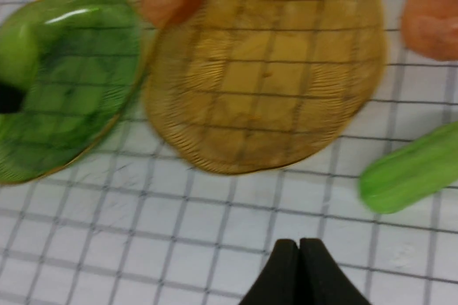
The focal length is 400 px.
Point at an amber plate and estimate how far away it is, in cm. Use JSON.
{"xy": [268, 68], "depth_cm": 43.9}
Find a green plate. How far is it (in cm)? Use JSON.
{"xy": [68, 49], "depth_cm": 50.5}
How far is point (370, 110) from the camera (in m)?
0.397
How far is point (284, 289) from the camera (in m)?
0.086
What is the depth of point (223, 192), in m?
0.403
